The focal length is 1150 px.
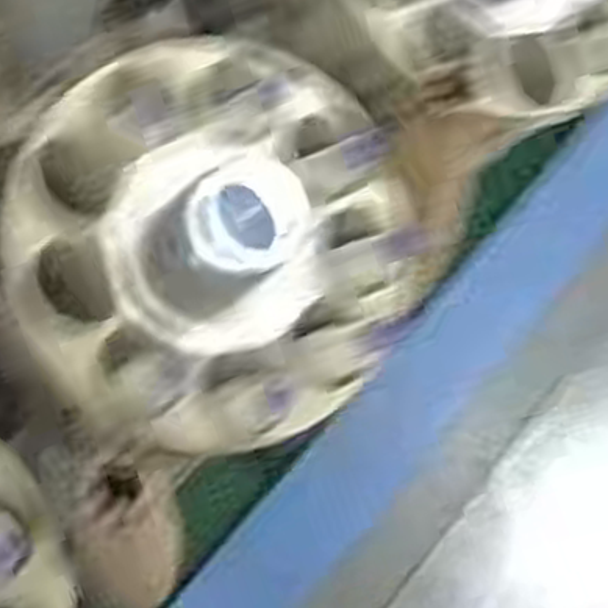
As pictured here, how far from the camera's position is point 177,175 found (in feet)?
2.261

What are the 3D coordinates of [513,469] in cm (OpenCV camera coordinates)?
(27.9, 22.3, 156.6)

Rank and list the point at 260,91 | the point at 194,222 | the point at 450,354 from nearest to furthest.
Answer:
the point at 194,222 < the point at 260,91 < the point at 450,354

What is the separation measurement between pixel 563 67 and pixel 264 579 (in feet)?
2.643

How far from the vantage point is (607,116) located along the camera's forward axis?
56.98 inches

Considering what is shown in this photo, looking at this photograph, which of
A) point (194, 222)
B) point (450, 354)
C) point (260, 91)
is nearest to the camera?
point (194, 222)

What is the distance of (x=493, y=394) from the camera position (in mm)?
1537

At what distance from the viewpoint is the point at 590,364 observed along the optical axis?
158.4 centimetres

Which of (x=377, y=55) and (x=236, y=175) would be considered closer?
(x=236, y=175)

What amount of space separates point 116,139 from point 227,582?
83.1 cm

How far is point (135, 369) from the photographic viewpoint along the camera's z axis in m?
0.679

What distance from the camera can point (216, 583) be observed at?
139.2 cm

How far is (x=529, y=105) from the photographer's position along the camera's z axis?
833mm

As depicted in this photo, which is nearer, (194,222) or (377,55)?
(194,222)

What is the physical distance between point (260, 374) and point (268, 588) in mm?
781

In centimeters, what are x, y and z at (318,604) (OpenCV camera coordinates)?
(1.7, 38.2, 145.5)

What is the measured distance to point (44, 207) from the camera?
2.242 feet

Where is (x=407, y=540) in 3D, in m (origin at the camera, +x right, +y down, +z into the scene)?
(0.134, 0.310, 1.514)

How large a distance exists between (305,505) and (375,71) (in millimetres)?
762

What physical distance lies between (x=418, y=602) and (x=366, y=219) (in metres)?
0.901

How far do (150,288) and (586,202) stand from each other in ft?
3.083

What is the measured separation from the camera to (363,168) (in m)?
0.746
